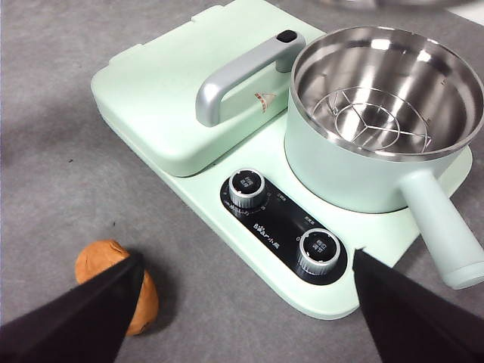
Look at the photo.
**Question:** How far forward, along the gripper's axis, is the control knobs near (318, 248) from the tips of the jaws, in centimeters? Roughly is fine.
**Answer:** The forward offset of the control knobs near (318, 248) from the gripper's fingertips along the tool axis is 13 cm.

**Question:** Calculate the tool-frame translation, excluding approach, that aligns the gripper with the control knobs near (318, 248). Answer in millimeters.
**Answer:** Aligning the claw with the control knobs near (318, 248) in the gripper's frame takes 57 mm to the right and 80 mm down.

